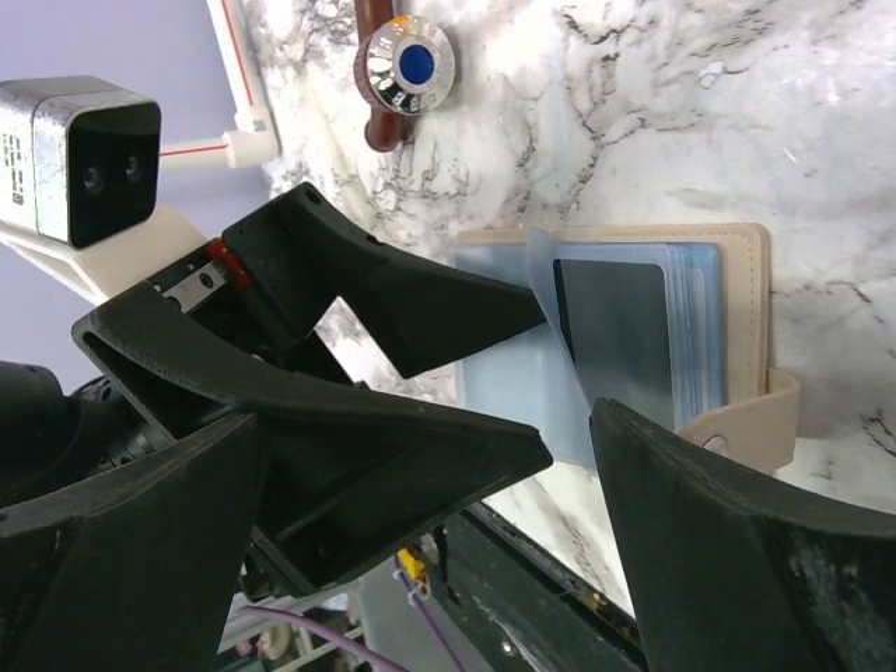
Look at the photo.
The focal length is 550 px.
**Does reaching the beige cover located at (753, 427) mean moving the hand left or right?**
I'd say right.

**Checking: how far is the beige cover from my camera right now?**
Roughly 136 mm from the viewpoint.

